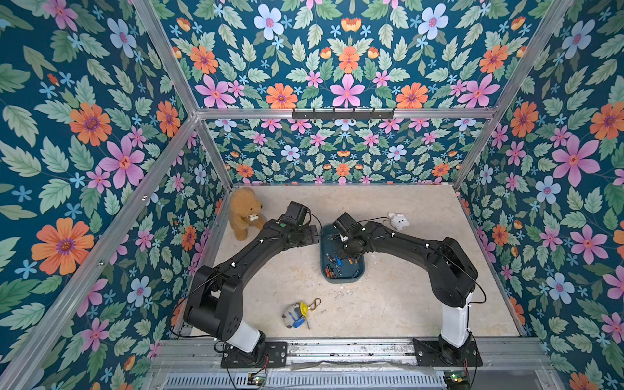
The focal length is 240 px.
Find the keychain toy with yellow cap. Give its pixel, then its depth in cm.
(295, 315), 79.1 cm
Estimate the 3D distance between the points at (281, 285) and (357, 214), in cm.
45.8
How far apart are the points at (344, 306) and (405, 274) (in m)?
0.27
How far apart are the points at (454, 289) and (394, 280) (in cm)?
43.2
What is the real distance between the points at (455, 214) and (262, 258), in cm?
90.5
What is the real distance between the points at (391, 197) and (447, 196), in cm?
27.9
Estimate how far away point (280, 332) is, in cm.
80.8
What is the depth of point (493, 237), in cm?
100.4
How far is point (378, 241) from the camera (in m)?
0.63
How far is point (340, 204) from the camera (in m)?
1.16
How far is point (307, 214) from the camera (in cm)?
74.5
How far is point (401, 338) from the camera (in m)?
0.80
